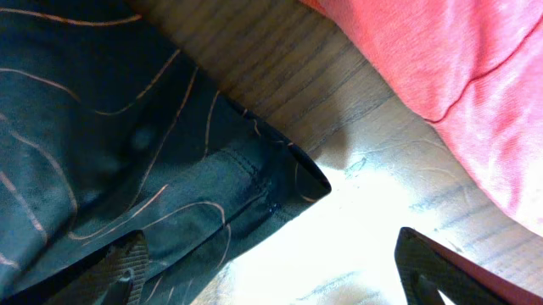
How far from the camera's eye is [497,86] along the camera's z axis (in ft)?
0.319

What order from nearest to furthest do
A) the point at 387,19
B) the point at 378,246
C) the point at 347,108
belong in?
1. the point at 387,19
2. the point at 347,108
3. the point at 378,246

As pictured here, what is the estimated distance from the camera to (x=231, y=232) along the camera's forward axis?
0.117m

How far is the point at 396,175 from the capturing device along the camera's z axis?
0.122 meters

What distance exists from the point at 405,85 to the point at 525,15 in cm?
4.0

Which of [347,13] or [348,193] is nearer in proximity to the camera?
[347,13]

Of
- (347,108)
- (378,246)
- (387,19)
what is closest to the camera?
(387,19)

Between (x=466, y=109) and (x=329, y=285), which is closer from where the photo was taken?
(x=466, y=109)

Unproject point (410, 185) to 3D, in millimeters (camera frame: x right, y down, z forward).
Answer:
(64, 16, 124)

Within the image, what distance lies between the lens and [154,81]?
0.318ft

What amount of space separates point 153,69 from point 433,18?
0.094m

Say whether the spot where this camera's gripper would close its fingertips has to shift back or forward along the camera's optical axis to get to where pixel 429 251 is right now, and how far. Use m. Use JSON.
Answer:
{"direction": "back", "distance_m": 0.019}

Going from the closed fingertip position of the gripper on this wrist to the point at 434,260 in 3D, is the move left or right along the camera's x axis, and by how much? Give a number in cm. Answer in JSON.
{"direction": "right", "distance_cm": 4.4}

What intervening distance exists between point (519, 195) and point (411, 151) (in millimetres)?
52

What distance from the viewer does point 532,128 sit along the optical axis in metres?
0.105

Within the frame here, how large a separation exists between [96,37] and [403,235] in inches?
4.74

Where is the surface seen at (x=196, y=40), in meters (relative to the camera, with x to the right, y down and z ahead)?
(-0.026, -0.039, 0.097)

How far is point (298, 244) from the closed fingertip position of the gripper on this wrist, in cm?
4.2

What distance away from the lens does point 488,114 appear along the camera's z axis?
0.339ft

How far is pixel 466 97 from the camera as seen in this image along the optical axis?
100 millimetres

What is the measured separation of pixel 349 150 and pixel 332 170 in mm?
11

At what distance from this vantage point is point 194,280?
0.123 meters

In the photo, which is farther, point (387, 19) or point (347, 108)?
point (347, 108)

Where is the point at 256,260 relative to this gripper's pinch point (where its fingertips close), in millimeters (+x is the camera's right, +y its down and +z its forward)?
(-6, 19, 40)

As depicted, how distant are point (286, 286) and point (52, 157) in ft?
0.395

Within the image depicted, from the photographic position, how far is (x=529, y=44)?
91 millimetres

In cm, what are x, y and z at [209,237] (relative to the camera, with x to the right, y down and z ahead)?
(-2.5, 3.7, 11.9)
